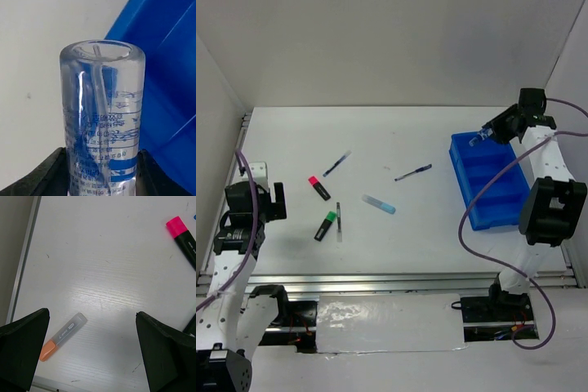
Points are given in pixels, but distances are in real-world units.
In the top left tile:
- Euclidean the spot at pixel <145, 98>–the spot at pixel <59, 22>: 170 mm.
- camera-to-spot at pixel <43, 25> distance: 433 mm.
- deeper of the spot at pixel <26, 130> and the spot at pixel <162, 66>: The spot at pixel <26, 130>.
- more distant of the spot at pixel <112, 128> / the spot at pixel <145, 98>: The spot at pixel <145, 98>.
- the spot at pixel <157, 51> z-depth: 302 mm.
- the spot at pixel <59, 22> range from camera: 408 mm.
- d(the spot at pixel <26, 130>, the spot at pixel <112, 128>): 433 mm.
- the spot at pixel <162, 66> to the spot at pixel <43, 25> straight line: 194 mm.
